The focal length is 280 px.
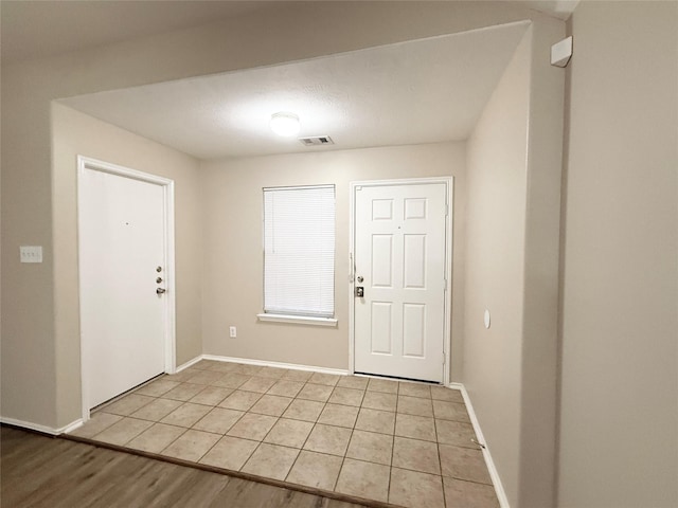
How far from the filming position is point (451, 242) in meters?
2.66

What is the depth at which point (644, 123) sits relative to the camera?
2.64 ft

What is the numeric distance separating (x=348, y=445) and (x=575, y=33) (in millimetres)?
2535

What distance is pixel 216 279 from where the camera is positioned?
3.31 m

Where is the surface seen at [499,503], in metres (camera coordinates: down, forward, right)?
(1.33, 1.47, 0.85)

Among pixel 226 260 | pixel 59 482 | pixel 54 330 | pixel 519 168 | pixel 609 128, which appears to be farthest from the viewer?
pixel 226 260

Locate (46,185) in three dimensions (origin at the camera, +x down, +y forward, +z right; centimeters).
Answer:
(-48, 193, -204)

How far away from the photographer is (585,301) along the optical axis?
1.06 metres

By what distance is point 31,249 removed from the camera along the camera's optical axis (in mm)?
1979

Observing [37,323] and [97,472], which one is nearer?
[97,472]

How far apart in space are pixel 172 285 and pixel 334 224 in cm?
182

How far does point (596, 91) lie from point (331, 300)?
2485 mm

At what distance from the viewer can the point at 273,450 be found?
1.84 metres

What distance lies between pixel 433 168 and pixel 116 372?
11.4 ft

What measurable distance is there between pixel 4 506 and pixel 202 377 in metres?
1.50

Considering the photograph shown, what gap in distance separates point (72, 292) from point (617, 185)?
3.16 metres

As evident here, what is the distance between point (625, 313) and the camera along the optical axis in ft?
2.83

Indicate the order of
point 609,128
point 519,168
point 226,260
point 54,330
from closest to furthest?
1. point 609,128
2. point 519,168
3. point 54,330
4. point 226,260

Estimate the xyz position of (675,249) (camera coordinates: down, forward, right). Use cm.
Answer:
(-1, 70, 86)

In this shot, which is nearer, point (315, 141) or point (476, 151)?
point (476, 151)

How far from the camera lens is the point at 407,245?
2.77 meters

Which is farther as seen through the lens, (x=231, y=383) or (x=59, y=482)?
(x=231, y=383)

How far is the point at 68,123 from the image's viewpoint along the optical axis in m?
2.00
